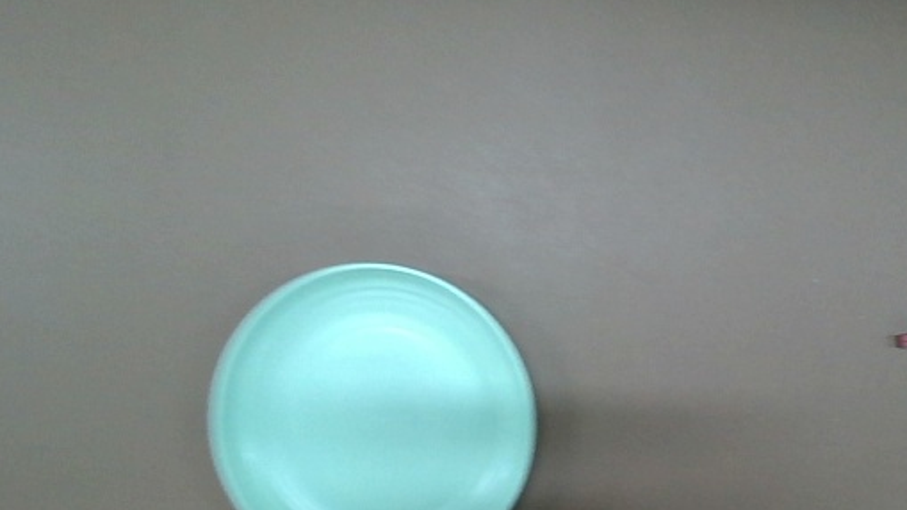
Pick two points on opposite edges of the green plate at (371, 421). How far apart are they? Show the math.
Real size ≈ 19.9 cm
Opposite edges: (209, 422), (535, 422)
Size in the image = 535 - 209 = 326 px
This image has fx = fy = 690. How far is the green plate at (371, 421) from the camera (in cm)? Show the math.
Distance = focal length × real size / size in the image = 690 × 19.9 / 326 = 42.1 cm
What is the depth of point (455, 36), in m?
0.43
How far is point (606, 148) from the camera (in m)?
0.43
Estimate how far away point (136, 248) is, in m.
0.43
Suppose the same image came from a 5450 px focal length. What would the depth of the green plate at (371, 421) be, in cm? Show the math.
Distance = focal length × real size / size in the image = 5450 × 19.9 / 326 = 332.7 cm
